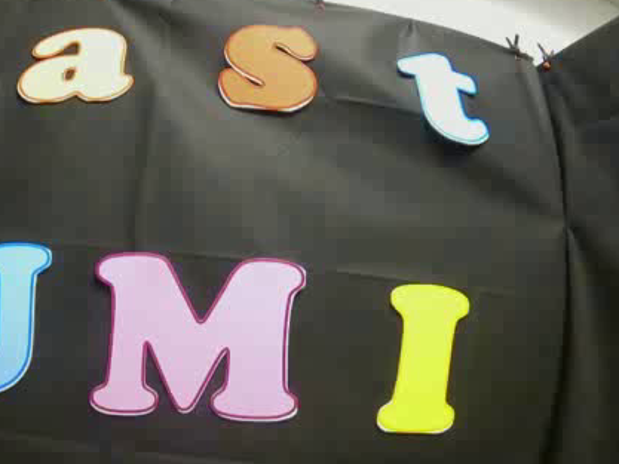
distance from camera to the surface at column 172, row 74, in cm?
92.1 cm.
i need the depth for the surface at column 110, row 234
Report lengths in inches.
31.1 in.
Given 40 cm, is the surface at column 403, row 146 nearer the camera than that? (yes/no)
No.
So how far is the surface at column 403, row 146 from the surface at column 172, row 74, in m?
0.484 m.
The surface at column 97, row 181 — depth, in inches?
32.0 in.
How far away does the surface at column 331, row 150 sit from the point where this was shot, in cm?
94.7 cm.
